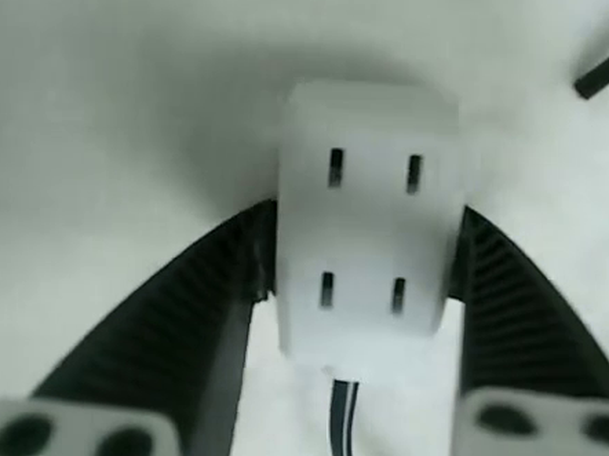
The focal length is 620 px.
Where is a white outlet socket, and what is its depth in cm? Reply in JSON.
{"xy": [368, 211], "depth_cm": 10.5}
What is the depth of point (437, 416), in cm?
14.1
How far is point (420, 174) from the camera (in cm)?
10.3
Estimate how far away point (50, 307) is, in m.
0.127
